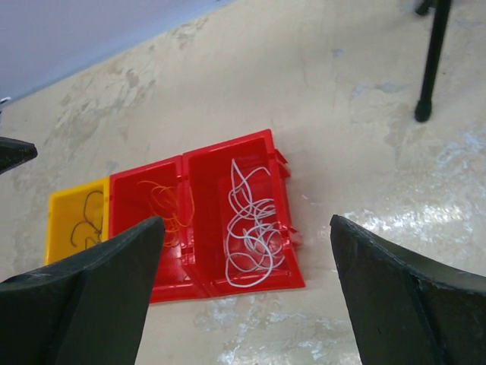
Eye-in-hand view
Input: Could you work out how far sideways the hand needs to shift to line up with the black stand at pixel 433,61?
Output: 18.8 cm right to line up with the black stand at pixel 433,61.
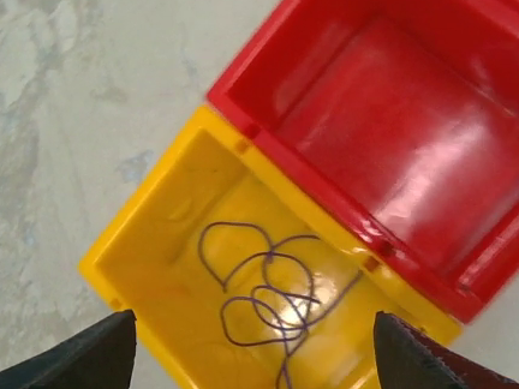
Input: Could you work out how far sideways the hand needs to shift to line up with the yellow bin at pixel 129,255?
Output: 8.1 cm left to line up with the yellow bin at pixel 129,255.
